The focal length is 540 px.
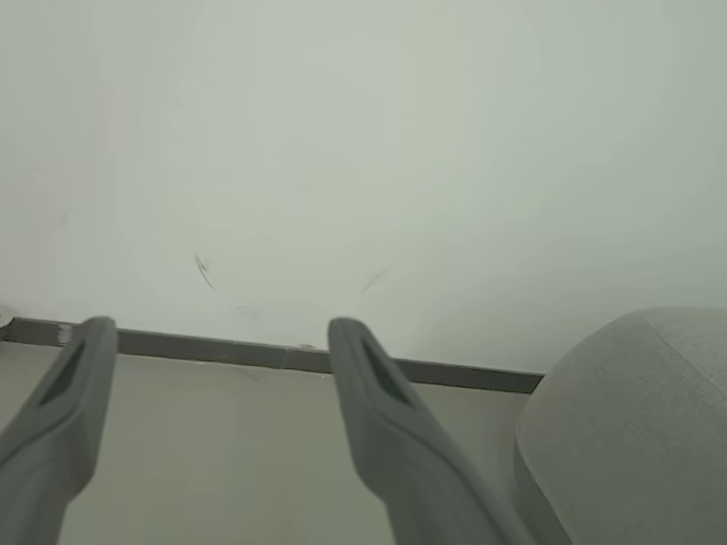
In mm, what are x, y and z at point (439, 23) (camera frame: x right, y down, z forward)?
(91, -313, 719)

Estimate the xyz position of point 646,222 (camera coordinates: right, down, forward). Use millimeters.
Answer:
(427, -76, 941)

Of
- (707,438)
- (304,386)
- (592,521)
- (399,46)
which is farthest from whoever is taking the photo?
(304,386)

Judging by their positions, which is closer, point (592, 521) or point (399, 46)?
point (592, 521)

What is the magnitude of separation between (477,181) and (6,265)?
723mm

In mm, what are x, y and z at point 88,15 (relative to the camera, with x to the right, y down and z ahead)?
(-333, -321, 609)

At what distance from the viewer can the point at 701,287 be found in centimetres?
103.5

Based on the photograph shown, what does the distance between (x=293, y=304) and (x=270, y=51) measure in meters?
0.391

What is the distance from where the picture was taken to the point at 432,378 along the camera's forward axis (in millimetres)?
1029

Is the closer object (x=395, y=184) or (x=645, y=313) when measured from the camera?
(x=645, y=313)

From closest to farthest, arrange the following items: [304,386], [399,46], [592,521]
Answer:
1. [592,521]
2. [399,46]
3. [304,386]

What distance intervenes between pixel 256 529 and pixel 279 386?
0.279 m

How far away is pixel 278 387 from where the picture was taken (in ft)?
2.927

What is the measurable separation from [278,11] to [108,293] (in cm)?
48.1

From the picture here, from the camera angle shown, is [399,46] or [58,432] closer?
[58,432]

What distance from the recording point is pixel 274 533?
65.8cm

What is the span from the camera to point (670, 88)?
829 mm

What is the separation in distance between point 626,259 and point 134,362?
2.692 feet

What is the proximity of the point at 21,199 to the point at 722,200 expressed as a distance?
1055mm

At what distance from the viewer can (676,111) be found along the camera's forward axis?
0.848 metres

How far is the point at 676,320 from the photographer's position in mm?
666

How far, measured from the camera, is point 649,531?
1.872 feet

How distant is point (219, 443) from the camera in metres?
0.751
